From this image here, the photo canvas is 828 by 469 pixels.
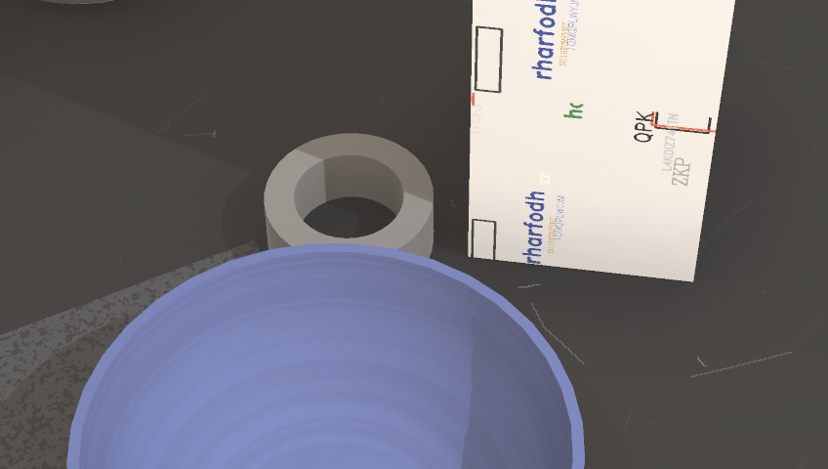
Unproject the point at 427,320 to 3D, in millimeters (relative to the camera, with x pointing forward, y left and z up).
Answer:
(582, -4, -23)

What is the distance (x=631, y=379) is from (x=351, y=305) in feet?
0.274

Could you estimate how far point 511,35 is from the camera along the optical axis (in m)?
0.560

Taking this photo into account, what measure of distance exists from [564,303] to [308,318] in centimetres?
8.1

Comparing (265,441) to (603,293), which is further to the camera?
(603,293)

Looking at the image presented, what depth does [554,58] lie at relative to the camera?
564mm

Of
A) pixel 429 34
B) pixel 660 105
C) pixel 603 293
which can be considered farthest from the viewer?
pixel 429 34

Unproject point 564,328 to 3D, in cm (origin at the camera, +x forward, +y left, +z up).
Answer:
(61.7, -4.3, -2.7)

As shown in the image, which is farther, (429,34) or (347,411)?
(429,34)

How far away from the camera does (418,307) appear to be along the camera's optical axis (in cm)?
58.1

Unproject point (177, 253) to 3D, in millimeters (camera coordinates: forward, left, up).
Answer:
(636, 70, -6)

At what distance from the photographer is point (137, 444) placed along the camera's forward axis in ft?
1.850

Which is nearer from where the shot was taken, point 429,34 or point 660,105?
point 660,105

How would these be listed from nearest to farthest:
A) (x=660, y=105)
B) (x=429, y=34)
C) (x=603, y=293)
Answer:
1. (x=660, y=105)
2. (x=603, y=293)
3. (x=429, y=34)

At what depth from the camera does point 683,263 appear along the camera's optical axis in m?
0.620

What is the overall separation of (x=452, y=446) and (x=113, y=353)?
9.5 cm

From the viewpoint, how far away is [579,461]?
53.3 cm

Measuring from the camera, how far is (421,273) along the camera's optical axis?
0.574m

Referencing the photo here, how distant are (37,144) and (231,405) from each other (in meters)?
0.128

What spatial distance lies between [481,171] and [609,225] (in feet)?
0.134

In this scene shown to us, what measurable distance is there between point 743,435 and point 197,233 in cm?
17.2

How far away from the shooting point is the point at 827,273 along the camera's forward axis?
629 millimetres

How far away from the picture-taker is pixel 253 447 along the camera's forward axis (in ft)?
1.919
